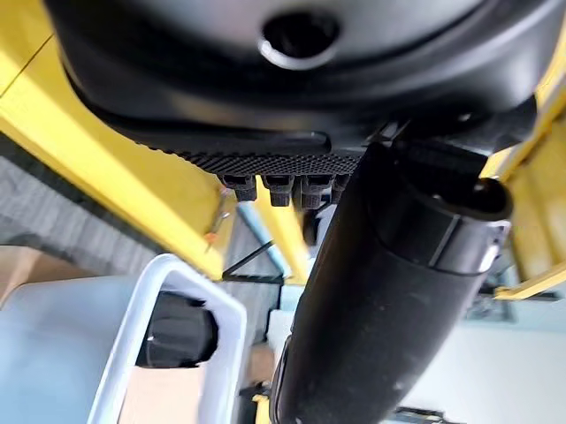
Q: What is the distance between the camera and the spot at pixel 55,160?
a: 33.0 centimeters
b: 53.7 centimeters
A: b
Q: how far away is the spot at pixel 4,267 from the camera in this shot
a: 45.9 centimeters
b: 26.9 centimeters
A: a
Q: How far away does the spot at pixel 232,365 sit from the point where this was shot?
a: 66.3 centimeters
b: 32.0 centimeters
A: a
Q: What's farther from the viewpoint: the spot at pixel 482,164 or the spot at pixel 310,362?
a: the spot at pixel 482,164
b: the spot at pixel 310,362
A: b
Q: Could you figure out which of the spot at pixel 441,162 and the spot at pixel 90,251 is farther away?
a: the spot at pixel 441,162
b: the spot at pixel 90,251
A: b
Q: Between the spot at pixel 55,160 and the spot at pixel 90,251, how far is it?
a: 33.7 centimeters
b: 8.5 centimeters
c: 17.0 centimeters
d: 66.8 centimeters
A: a
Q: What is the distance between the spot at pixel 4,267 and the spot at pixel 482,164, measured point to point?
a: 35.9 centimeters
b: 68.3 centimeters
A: b
